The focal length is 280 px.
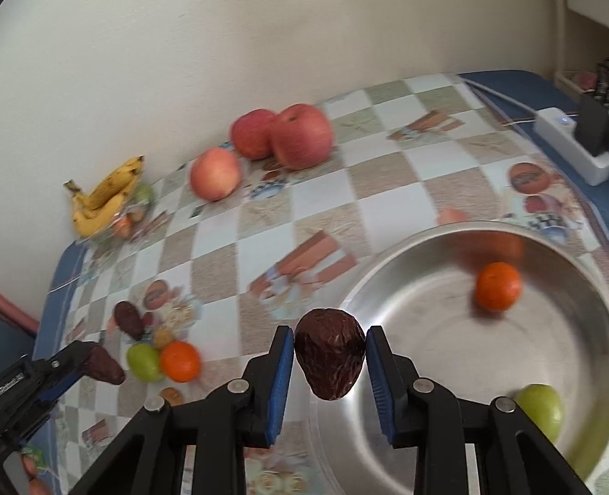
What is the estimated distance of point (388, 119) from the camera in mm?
337

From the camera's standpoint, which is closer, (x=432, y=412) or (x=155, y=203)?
(x=432, y=412)

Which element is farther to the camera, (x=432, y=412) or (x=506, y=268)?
(x=506, y=268)

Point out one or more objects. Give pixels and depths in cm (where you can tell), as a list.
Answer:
- green fruit [542, 407]: 9.5 cm
- steel bowl [418, 250]: 19.0 cm
- white power strip [573, 141]

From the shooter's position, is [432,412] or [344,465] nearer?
[432,412]

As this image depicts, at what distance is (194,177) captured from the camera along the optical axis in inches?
13.28

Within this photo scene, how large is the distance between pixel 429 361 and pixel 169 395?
0.742 feet

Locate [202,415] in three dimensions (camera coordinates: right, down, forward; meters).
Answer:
(-0.028, 0.044, 0.061)

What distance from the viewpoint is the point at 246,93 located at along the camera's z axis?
0.400m

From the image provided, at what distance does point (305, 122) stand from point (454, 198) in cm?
17.8

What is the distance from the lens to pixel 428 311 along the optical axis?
189 mm

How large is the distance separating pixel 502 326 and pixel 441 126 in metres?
0.255

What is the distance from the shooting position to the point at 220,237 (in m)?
0.314

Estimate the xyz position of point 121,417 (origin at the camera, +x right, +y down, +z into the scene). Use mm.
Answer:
(-227, 197, 235)

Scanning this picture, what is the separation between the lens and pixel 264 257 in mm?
272

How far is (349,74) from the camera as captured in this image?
15.05 inches

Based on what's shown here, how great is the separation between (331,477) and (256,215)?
10.38 inches

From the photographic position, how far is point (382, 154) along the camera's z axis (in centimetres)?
29.5
